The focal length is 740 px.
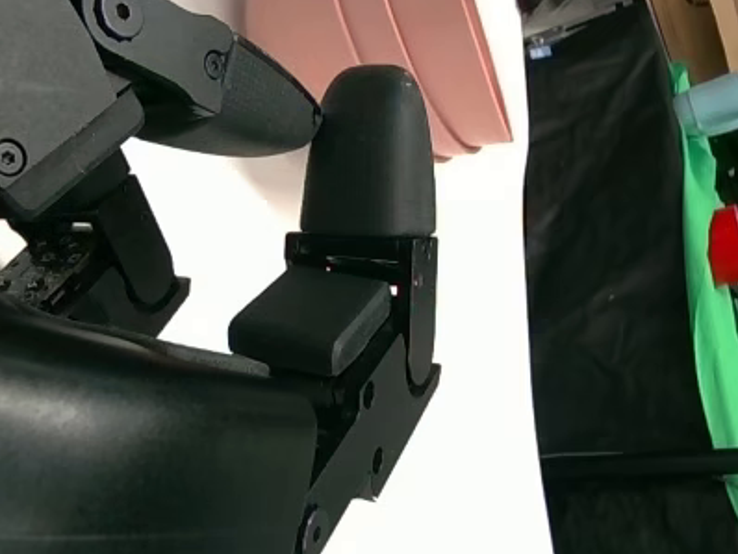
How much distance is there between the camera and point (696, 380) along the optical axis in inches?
31.33

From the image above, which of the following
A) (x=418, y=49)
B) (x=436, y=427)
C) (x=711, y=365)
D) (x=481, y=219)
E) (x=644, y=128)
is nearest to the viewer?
(x=418, y=49)

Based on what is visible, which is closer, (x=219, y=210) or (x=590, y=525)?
(x=219, y=210)

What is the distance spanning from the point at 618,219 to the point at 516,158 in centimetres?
27.8

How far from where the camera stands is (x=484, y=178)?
59.1cm

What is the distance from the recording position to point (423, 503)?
0.368 metres

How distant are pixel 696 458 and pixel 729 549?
3.65 inches

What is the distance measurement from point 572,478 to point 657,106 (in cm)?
48.6

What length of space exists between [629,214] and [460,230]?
0.456 m

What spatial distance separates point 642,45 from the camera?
1.010m

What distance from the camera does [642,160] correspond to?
922mm

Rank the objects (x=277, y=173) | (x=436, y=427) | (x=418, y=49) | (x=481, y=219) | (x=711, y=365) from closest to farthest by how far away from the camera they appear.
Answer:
(x=418, y=49), (x=277, y=173), (x=436, y=427), (x=481, y=219), (x=711, y=365)

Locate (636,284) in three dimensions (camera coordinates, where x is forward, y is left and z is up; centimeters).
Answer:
(85.5, -30.6, -0.7)

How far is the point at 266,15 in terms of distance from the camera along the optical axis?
0.931 ft

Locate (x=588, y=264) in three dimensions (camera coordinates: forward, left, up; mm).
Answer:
(884, -260, 17)

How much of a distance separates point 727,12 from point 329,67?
1.816 meters

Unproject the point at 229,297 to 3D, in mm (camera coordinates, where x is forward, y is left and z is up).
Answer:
(265, 51, -7)

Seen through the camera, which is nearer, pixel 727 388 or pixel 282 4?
pixel 282 4

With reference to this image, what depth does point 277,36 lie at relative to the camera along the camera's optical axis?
0.283 meters

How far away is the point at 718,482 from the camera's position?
78.3 centimetres

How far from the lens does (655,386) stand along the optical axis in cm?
81.1

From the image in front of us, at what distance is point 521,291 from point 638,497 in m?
0.333

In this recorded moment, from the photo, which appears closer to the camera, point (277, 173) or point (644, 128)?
point (277, 173)
